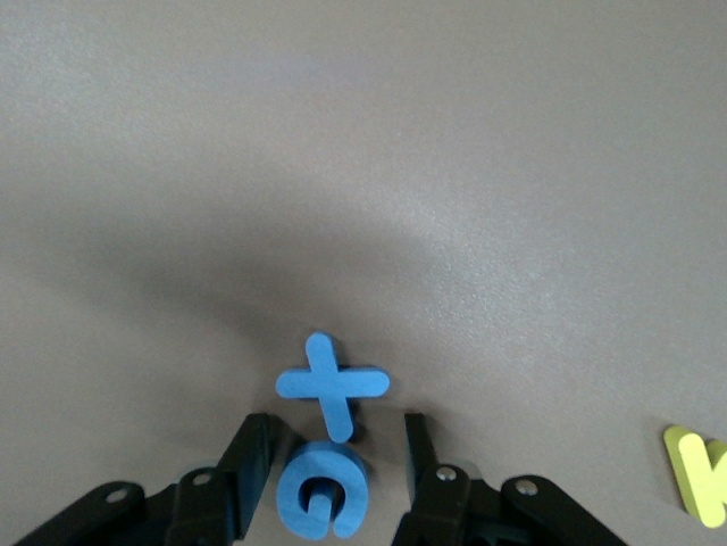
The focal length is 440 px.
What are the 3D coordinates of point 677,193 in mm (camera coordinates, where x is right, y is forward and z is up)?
(109, 152, 28)

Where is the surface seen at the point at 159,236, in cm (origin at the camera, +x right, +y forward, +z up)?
(-7.0, 15.0, 1.3)

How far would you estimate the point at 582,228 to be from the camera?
15.2 cm

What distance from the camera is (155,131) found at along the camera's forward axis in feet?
0.487

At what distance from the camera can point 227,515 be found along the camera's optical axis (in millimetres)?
101

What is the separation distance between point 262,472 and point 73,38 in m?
0.159

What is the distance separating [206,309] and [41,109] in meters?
0.087

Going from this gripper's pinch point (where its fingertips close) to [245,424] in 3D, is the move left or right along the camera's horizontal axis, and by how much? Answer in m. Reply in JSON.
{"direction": "left", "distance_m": 0.030}

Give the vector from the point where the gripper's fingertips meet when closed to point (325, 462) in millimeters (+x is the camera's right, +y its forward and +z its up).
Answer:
(-2, -20, -2)

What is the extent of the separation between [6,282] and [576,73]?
0.208m

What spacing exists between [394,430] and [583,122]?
0.411 ft

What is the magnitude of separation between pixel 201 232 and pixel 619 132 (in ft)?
0.486

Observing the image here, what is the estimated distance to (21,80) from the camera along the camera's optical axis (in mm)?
147

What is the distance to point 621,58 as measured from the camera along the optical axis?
0.492 feet

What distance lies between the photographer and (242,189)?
15.0 centimetres

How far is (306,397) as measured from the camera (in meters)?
0.145

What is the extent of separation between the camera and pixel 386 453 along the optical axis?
153 mm

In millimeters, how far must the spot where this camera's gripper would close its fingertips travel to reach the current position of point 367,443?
16

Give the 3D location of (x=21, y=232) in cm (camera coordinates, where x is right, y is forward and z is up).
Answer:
(-11.8, 14.9, 1.4)

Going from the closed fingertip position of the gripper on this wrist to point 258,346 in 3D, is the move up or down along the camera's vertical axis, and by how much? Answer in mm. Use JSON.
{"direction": "up", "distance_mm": 35}

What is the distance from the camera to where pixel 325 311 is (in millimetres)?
151

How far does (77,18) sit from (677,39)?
20.4 centimetres
